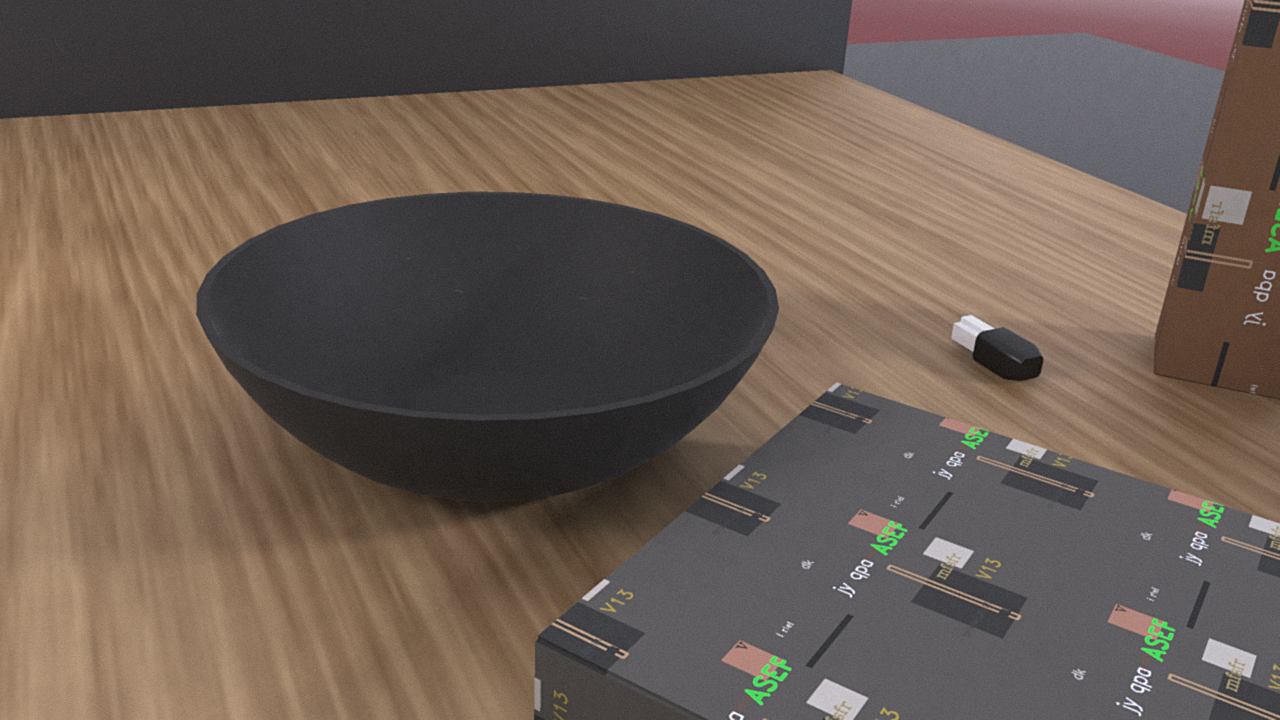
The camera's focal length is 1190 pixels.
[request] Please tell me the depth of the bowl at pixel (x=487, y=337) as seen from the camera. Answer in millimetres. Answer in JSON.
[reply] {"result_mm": 435}
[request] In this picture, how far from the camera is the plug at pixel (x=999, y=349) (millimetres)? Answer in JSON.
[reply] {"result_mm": 445}
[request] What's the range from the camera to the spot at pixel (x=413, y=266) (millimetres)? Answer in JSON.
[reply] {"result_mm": 435}
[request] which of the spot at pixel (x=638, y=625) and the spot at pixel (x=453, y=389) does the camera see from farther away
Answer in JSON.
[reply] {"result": "spot at pixel (x=453, y=389)"}
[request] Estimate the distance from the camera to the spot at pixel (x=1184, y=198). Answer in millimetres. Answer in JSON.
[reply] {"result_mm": 3579}
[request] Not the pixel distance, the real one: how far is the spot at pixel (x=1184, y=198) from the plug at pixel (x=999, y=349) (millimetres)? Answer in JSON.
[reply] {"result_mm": 3511}
